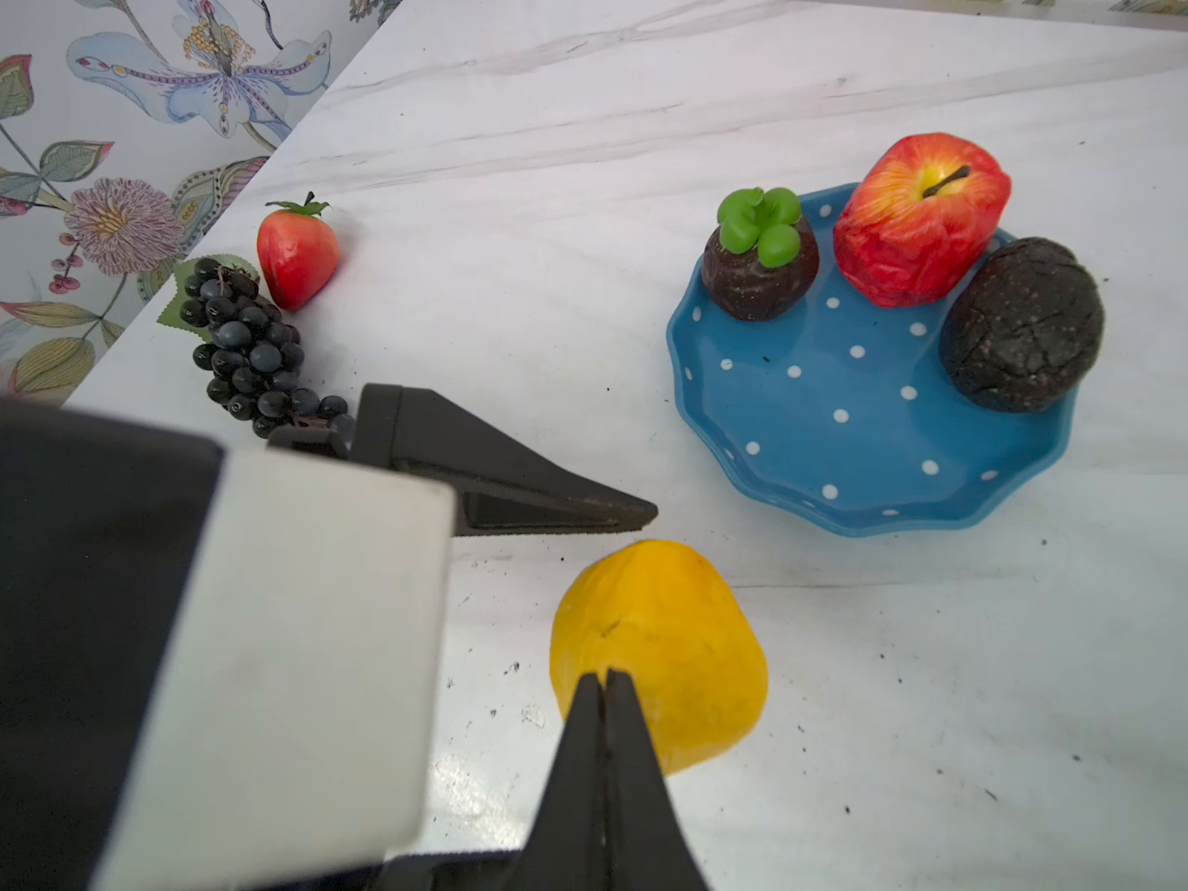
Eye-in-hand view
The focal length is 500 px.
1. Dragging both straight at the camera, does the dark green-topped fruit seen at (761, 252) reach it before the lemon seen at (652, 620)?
No
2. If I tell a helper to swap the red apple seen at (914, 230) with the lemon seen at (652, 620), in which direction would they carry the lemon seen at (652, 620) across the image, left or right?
Right
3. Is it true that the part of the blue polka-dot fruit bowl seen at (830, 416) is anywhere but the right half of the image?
No
